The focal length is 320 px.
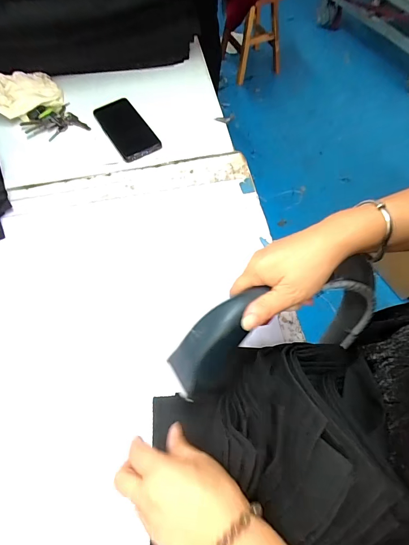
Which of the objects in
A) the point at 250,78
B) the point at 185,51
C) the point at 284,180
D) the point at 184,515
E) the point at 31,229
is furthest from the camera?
the point at 250,78

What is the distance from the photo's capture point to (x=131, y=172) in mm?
570

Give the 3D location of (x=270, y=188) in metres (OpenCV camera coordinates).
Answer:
(0.360, -0.455, 1.741)

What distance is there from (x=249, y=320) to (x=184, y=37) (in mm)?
668

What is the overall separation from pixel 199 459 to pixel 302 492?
94 millimetres

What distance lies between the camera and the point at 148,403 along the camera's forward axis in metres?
0.56

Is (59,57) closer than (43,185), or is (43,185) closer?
(43,185)

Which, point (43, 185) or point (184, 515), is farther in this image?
point (43, 185)

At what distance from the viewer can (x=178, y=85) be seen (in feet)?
2.48

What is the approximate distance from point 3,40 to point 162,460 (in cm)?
78.8

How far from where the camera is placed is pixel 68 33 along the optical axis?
0.62m

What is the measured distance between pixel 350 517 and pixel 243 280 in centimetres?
21.9

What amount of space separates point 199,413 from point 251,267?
7.39 inches

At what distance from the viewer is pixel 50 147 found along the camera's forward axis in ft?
2.05

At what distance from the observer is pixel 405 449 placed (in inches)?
10.62

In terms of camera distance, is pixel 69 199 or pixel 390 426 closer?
pixel 390 426

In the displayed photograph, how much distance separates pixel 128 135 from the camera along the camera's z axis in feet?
2.06

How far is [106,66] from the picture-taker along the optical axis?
0.71 meters

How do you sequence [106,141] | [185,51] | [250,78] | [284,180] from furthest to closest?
[250,78], [284,180], [185,51], [106,141]

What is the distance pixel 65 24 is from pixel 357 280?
0.70 metres

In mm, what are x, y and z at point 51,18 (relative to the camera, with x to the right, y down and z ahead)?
(-283, -471, 593)

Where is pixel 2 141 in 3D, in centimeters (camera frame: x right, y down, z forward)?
(-40.1, -25.9, 63.3)

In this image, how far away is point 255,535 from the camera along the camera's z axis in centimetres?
24.4
